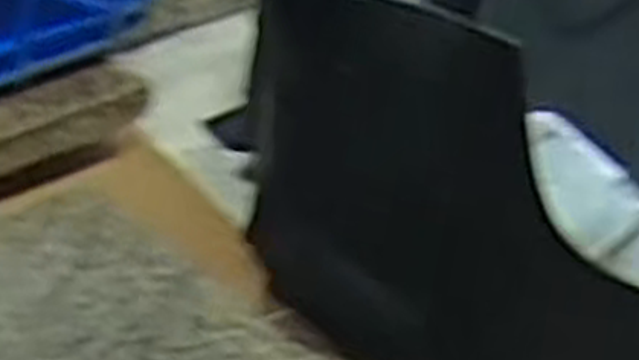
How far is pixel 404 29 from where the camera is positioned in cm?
49.8

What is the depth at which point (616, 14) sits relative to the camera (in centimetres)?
64.2

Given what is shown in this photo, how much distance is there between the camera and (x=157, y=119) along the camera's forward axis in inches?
28.44

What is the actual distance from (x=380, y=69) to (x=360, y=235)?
0.245ft

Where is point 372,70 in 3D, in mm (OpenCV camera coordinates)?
(22, -45, 507)

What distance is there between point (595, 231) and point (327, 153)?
0.129 meters

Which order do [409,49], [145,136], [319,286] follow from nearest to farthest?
[409,49]
[319,286]
[145,136]

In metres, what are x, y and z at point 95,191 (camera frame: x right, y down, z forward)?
(-0.120, 0.006, 0.642)

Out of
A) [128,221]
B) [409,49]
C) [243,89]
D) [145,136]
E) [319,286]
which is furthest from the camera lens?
[243,89]

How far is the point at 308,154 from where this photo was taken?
1.756 feet

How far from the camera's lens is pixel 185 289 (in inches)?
22.89

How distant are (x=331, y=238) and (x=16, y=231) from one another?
16.9 centimetres

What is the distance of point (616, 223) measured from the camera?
1.849ft

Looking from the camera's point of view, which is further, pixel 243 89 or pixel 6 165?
pixel 243 89

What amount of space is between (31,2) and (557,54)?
278 mm

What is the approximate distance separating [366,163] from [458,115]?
4.7 cm

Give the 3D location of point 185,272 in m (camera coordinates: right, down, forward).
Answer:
(-0.065, 0.045, 0.591)

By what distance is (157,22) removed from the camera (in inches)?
33.80

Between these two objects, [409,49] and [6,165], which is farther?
[6,165]

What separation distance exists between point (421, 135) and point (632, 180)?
126 mm

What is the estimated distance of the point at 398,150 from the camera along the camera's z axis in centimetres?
50.8

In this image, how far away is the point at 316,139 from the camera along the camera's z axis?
0.532m
